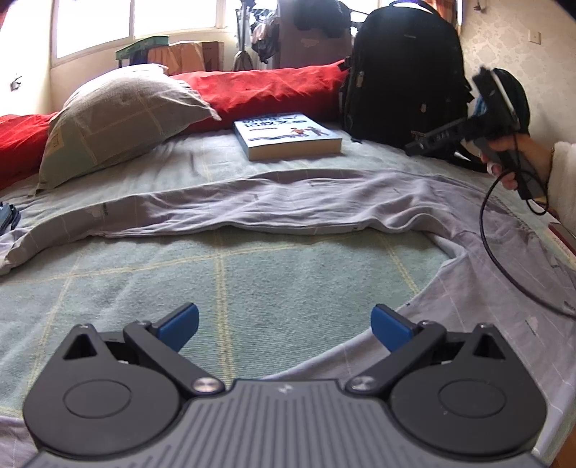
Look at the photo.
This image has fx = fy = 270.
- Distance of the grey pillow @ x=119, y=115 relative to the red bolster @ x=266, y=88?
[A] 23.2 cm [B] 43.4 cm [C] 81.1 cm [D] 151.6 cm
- B
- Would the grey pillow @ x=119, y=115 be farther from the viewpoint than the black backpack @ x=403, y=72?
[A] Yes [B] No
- B
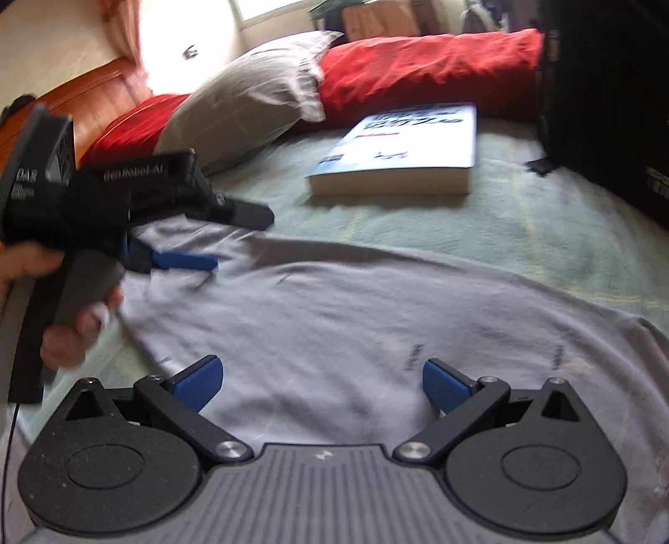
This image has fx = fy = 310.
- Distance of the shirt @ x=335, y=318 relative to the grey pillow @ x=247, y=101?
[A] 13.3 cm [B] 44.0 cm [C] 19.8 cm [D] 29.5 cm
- B
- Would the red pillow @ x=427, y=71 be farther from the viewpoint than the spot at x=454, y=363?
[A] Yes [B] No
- A
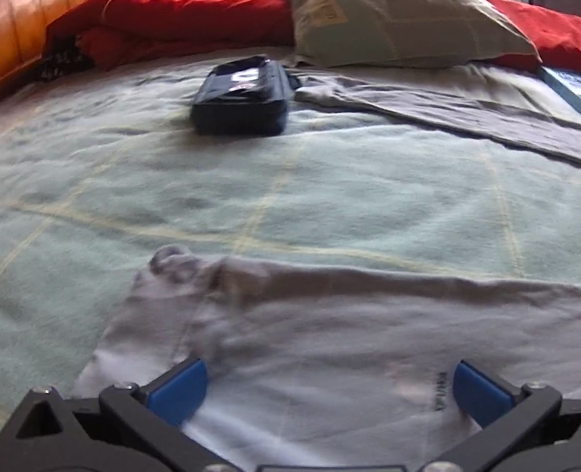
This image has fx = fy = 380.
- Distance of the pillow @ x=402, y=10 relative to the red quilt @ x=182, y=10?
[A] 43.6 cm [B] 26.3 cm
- A
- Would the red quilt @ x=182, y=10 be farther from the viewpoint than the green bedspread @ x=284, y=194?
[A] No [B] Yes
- B
